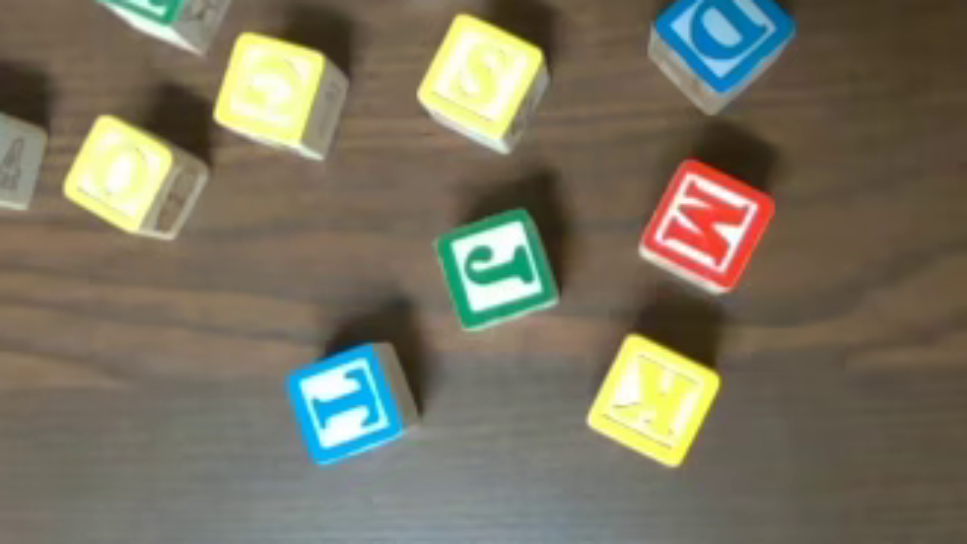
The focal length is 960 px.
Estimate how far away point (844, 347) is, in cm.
30.3
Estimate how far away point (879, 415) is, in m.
0.301
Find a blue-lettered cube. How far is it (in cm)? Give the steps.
Pixel: (353, 400)
Edges: (299, 419), (406, 384)
Apparent size = √((406 - 299)² + (419 - 384)²) = 113 px
Real size ≈ 3.5 cm
Depth = focal length × real size / apparent size = 960 × 3.5 / 113 = 29.7 cm
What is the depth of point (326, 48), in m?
0.331
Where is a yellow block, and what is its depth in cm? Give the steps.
Pixel: (660, 388)
Edges: (607, 376), (702, 424)
Apparent size = √((702 - 607)² + (424 - 376)²) = 106 px
Real size ≈ 3.1 cm
Depth = focal length × real size / apparent size = 960 × 3.1 / 106 = 28.1 cm
